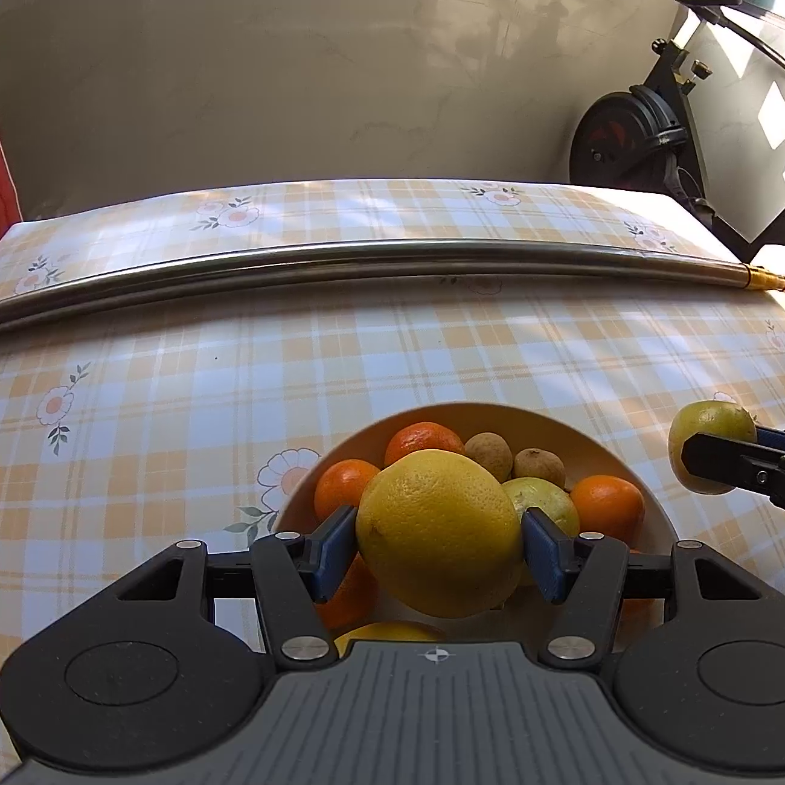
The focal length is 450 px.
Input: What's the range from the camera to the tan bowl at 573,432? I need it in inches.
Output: 9.1 inches or so.
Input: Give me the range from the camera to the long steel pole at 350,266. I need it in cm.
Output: That's 30.1 centimeters.
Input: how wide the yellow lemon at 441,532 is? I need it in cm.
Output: My estimate is 4.7 centimeters.
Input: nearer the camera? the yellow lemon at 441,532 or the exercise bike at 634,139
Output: The yellow lemon, I think.
